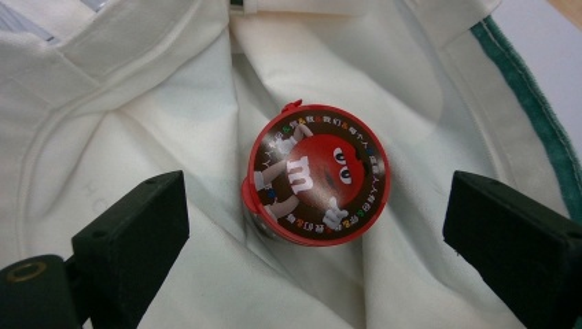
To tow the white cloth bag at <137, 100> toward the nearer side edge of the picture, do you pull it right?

No.

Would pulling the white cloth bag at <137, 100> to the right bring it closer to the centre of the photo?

Yes.

